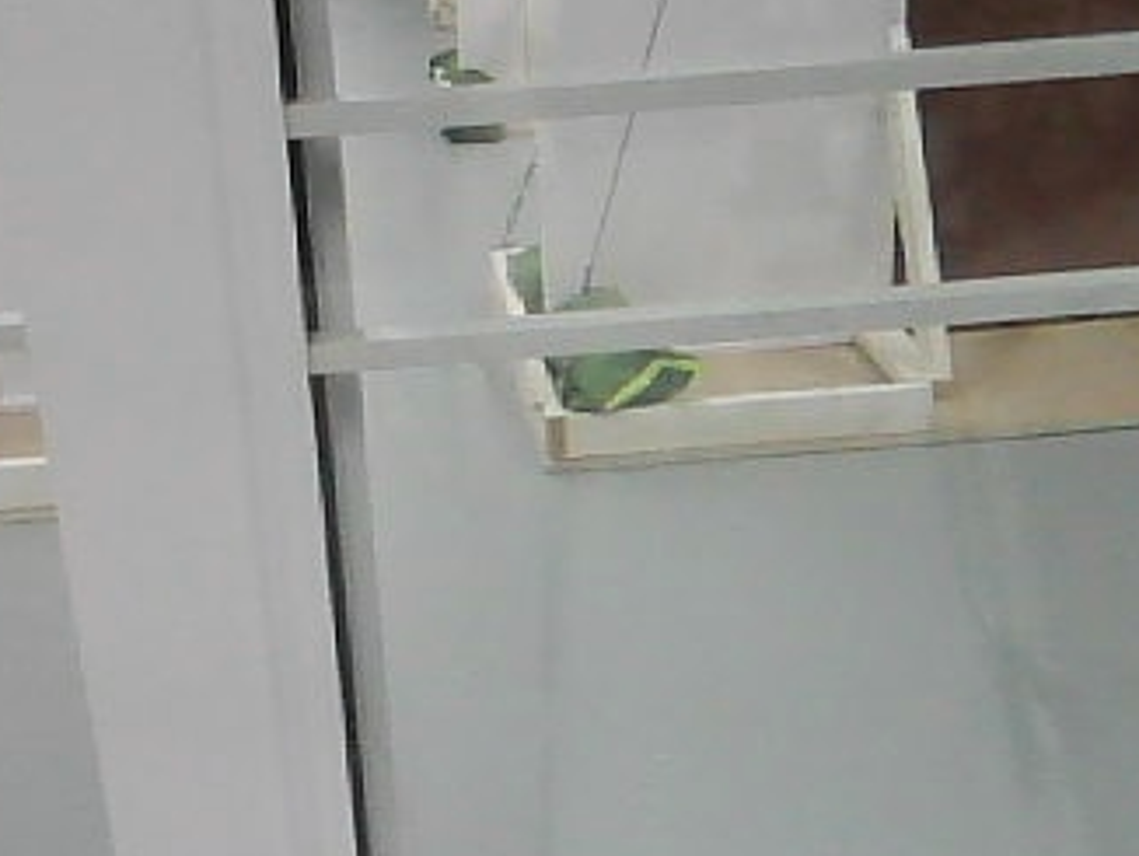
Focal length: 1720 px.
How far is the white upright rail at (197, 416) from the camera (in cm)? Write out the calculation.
Physical size ≈ 7.4 cm
Endpoints: (49, 439), (308, 399)
Size in pixels = √((308 - 49)² + (439 - 399)²) = 262 px
Distance from the camera = focal length × physical size / size in pixels = 1720 × 7.4 / 262 = 48.6 cm
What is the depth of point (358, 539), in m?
0.510
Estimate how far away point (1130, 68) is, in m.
0.498
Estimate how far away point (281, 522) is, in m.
0.496
